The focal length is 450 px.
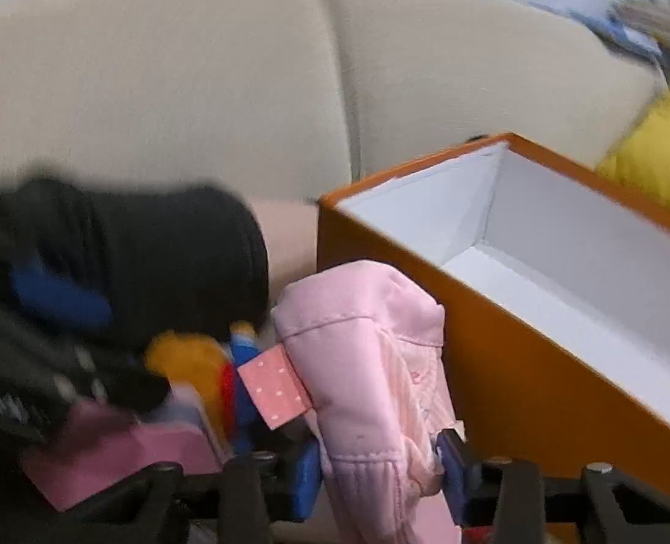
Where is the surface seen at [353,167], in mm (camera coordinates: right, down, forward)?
(17, -106, 456)

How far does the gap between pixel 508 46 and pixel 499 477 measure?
1.982ft

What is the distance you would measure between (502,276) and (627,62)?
683 mm

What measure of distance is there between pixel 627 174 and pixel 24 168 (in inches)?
32.06

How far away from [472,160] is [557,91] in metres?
0.387

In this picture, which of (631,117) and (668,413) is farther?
(631,117)

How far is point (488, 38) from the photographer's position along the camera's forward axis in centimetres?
51.6

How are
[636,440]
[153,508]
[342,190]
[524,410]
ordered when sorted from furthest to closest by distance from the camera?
1. [342,190]
2. [524,410]
3. [636,440]
4. [153,508]

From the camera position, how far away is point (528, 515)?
63mm

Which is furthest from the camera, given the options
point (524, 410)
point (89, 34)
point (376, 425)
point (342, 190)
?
point (89, 34)

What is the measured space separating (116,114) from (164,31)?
0.274 feet

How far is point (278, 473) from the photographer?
9.3 cm

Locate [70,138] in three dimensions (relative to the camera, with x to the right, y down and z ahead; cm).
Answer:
(-20.5, -10.9, 30.1)

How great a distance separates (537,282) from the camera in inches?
14.80

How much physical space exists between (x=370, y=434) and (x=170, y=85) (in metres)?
0.335

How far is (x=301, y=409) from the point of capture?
118 millimetres

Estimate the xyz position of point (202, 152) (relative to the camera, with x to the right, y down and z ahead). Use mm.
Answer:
(-110, -101, 360)

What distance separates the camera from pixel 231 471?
0.283 ft

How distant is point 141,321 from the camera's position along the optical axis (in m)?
0.254

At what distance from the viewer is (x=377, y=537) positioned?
4.31 inches

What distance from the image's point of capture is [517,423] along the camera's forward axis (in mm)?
184

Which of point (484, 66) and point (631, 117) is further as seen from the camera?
point (631, 117)
